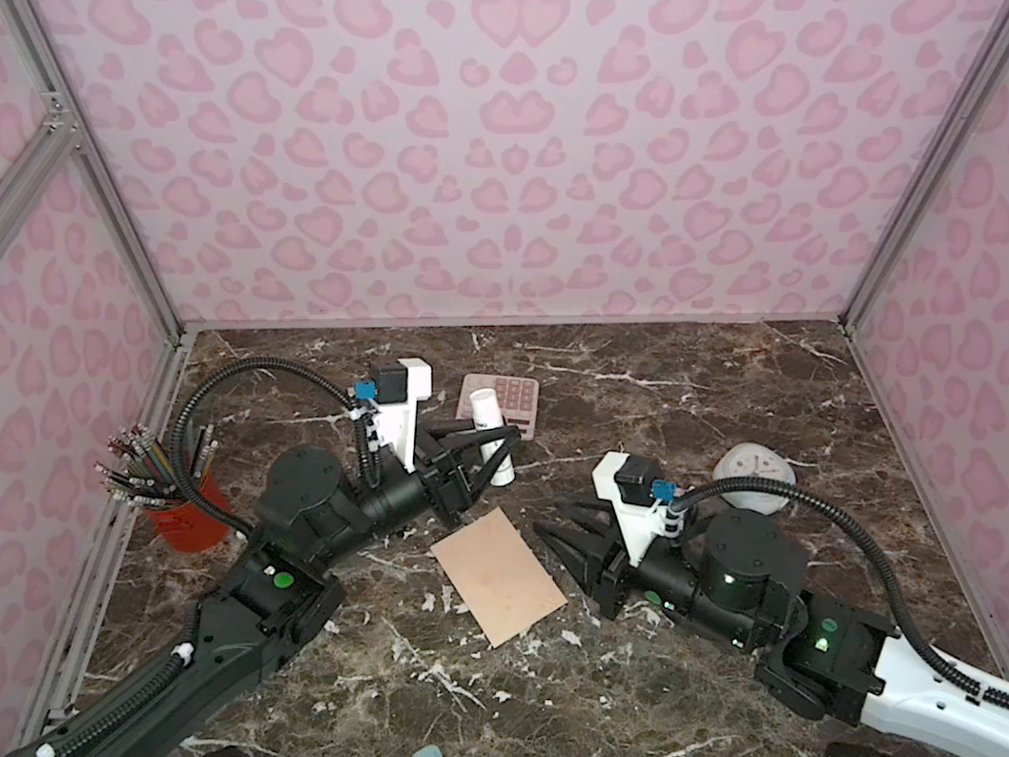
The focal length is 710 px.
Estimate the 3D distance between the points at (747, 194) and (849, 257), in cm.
23.7
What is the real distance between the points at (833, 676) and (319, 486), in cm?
39.9
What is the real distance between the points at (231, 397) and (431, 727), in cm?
59.6
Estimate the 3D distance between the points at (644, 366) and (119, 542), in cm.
83.1
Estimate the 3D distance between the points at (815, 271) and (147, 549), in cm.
112.1
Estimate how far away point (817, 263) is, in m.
1.186
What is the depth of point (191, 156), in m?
1.025
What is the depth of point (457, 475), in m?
0.612
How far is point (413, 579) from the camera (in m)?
0.937
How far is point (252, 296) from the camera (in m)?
1.233
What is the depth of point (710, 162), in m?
1.042
